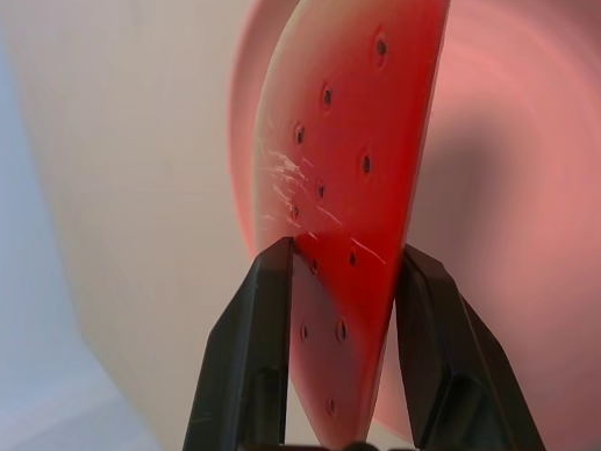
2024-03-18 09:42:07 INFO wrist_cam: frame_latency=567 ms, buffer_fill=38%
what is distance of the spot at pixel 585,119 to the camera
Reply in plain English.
It's about 12.9 cm away.
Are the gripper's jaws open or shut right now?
The gripper is partly open, with a gap between its two dark fingers.
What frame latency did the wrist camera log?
567 ms
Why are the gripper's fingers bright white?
They aren't white; they're black or dark grey.
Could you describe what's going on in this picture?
A gripper with two dark fingers is positioned at a red slice that looks like watermelon, with dark seeds on its face. Behind it is a round pink plate-like object on a pale beige surface, with a light bluish area off to the left.
